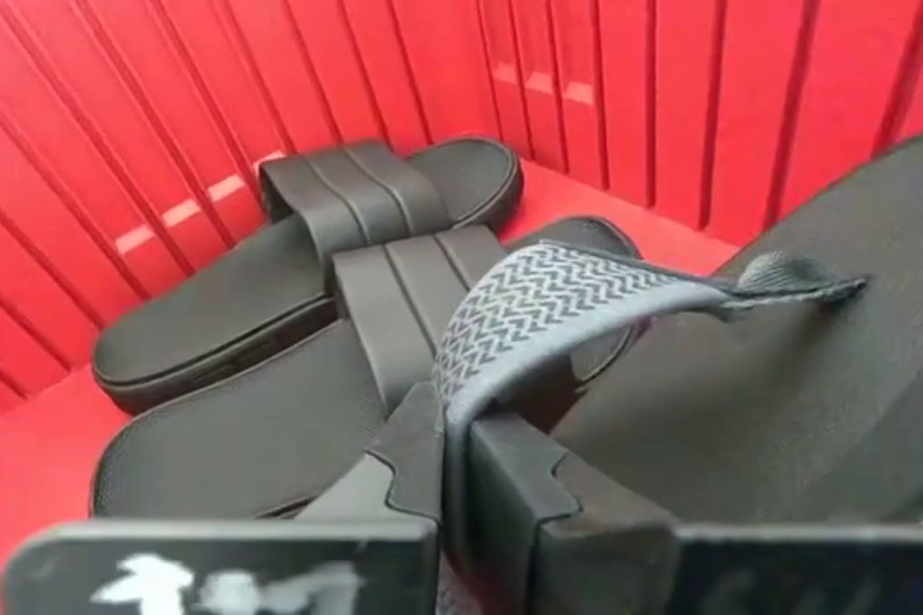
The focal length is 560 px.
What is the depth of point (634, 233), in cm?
28.9
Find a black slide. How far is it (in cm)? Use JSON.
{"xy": [349, 197], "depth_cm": 29.2}
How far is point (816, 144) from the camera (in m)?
0.204
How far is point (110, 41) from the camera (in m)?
0.282
